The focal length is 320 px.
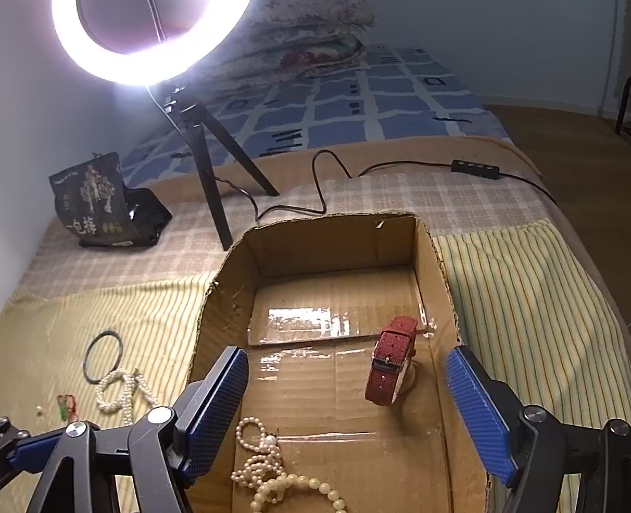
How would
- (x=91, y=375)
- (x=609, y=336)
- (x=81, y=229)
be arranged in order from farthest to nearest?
(x=81, y=229)
(x=91, y=375)
(x=609, y=336)

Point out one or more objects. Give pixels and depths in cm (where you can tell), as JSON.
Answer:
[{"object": "open cardboard box", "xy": [323, 237], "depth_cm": 29.0}, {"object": "thin pearl strand", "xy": [257, 447]}, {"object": "tripod", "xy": [210, 180], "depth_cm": 36.5}, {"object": "pearl necklace", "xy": [120, 390]}, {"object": "pearl bracelet", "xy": [302, 508]}, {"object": "red-strapped watch", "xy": [391, 367], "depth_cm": 18.0}]

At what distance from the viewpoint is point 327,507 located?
16.5cm

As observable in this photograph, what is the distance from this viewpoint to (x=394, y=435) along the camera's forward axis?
0.19 meters

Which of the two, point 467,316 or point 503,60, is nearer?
point 467,316

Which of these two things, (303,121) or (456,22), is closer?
(303,121)

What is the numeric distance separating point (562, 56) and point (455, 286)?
1752 millimetres

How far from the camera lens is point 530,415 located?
64 mm

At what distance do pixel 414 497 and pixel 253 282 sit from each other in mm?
233

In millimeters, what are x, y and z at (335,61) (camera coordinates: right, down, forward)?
(50, -645, 919)

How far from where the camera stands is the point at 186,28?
9.85 inches

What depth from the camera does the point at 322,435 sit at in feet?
0.67

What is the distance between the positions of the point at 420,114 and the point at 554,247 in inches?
17.40

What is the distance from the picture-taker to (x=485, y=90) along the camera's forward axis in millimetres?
1325

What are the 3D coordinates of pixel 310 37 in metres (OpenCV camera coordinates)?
(-0.033, -0.698, 0.852)

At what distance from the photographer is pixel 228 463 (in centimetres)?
19.4

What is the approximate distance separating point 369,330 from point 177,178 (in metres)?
0.48

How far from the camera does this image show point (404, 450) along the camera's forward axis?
0.18m
